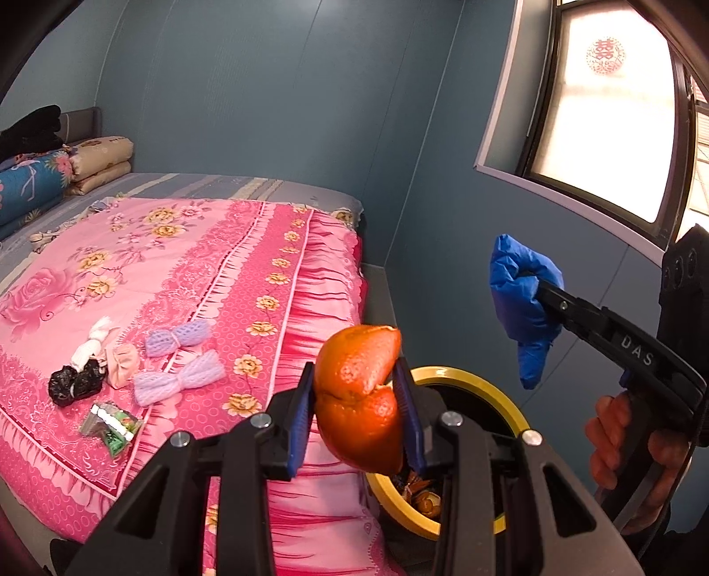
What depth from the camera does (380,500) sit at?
0.233m

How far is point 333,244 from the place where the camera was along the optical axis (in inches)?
32.71

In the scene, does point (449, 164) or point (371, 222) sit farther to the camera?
point (371, 222)

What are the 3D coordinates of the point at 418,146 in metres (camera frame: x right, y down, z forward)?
(0.401, -0.965, 1.475)

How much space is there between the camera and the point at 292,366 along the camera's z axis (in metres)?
0.434

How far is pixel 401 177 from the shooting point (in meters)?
1.594

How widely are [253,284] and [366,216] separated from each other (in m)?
1.295

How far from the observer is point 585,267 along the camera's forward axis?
35.9cm

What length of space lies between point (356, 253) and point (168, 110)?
1.795m

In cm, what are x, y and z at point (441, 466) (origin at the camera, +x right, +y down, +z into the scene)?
(2.4, 4.6, 6.3)

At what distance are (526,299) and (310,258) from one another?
2.139 ft

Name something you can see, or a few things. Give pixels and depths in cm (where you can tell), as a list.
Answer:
- bed [200,275]: 57.0 cm
- yellow-rimmed bin [479,377]

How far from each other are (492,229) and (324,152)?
4.023 feet

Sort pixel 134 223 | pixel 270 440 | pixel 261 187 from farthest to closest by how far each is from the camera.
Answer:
pixel 261 187
pixel 134 223
pixel 270 440

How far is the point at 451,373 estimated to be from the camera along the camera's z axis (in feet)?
1.336

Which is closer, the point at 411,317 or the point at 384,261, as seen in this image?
the point at 411,317

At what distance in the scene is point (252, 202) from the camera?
3.017 feet

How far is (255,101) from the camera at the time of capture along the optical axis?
1279mm
